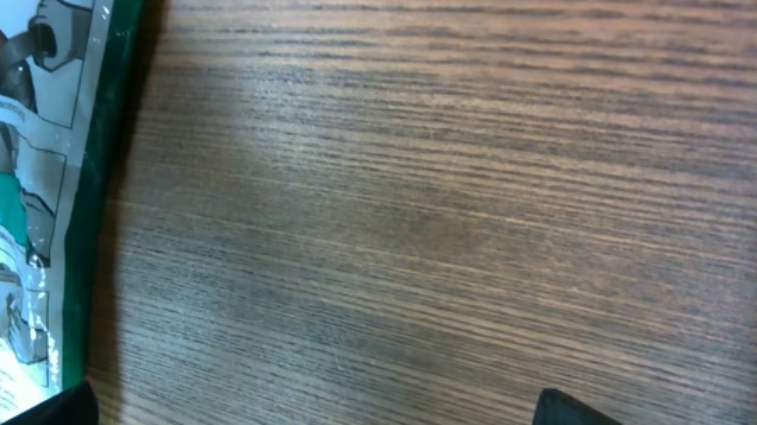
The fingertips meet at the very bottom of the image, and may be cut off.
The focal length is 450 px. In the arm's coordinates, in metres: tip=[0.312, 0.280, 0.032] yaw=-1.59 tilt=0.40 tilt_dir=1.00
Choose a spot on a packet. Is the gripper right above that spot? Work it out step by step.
Packet: pixel (2, 66)
Spot straight below the gripper: (363, 331)
Error right in the image ≈ -0.120 m
Error up in the image ≈ 0.079 m
Image right, in the arm's axes = (cos(yaw), sin(yaw)) = (cos(-1.59), sin(-1.59)) = (-0.019, -1.000)
Image up, in the arm's axes = (-sin(yaw), cos(yaw)) = (1.000, -0.019)
Move = error right × image right + error up × image up = -0.120 × (-0.019, -1.000) + 0.079 × (1.000, -0.019) = (0.081, 0.118) m
Goal = tip + move = (0.312, 0.280) + (0.081, 0.118) = (0.393, 0.398) m
Distance to move = √(0.081² + 0.118²) = 0.143 m
Lined up (within 0.02 m)? 0.143 ≥ 0.02, so no
